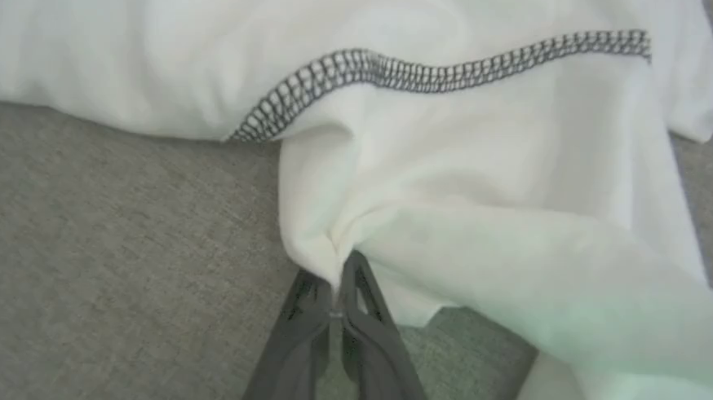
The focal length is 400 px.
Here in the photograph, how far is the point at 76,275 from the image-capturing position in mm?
91

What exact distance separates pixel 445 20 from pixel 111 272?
4.49 inches

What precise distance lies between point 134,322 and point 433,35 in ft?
0.366

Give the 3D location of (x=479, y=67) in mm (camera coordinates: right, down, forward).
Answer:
(35, -38, 122)

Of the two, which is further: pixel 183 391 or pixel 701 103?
pixel 701 103

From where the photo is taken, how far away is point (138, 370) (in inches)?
3.46

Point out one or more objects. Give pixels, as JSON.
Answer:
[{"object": "garment", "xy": [450, 174]}]

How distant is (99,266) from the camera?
0.093m

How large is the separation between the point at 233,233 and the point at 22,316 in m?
0.053

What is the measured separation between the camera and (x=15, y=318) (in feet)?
0.276

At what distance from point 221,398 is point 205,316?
0.019 meters

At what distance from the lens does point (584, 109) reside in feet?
0.404

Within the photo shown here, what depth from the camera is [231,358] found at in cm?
9.2

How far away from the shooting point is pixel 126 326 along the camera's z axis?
0.090m

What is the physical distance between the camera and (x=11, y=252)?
90 millimetres

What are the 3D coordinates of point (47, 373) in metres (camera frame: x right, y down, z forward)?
(-0.071, 0.040, 0.084)

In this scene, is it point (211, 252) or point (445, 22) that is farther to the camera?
point (445, 22)
